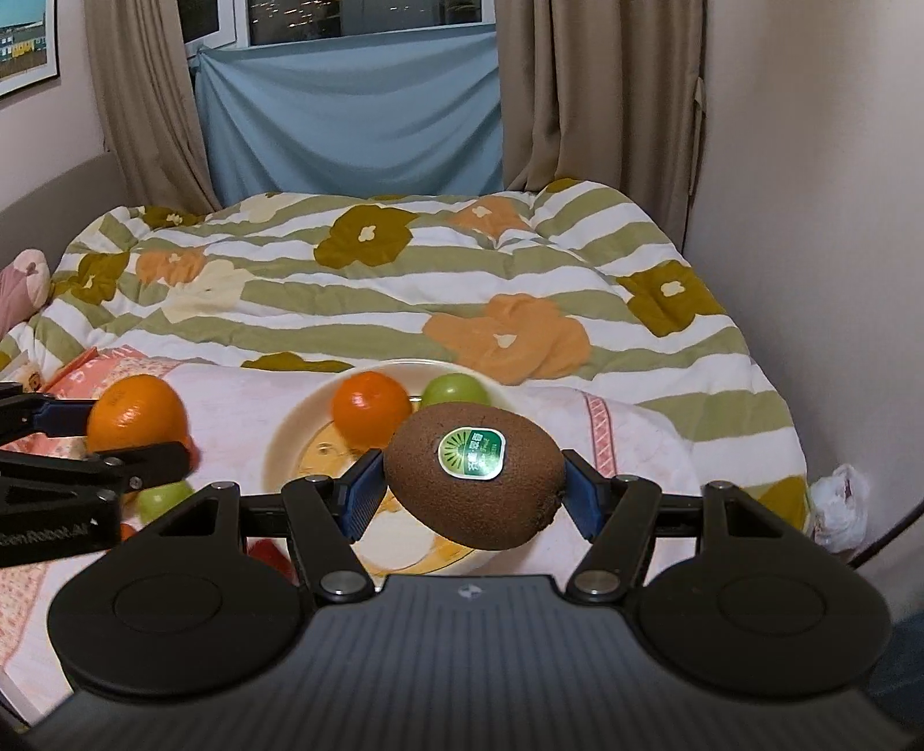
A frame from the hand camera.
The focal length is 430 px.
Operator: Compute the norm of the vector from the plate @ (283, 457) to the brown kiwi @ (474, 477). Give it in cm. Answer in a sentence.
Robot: Going straight from the plate to the brown kiwi covers 23.6 cm.
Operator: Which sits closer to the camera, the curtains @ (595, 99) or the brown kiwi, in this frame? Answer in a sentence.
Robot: When the curtains and the brown kiwi are compared by distance to the camera, the closer is the brown kiwi.
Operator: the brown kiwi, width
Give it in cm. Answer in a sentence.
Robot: A gripper closing on the brown kiwi needs an opening of about 5.5 cm.
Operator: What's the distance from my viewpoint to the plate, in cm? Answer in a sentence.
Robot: The photo places the plate at a depth of 30.0 cm.
